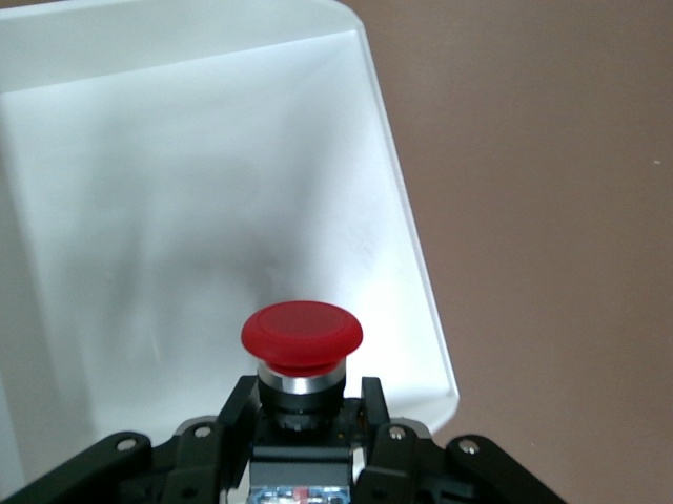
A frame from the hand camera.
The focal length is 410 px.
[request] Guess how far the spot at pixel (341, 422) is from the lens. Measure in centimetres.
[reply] The depth is 13.5 centimetres.
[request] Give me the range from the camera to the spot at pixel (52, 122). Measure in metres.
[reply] 0.261 metres, roughly.
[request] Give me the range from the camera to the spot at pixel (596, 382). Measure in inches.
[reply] 16.0 inches or so.
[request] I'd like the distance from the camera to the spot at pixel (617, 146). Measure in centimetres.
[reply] Close to 42.5 centimetres.
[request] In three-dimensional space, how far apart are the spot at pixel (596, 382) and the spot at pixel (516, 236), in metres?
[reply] Around 0.168 metres.
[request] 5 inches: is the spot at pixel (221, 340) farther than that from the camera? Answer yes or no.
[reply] Yes.
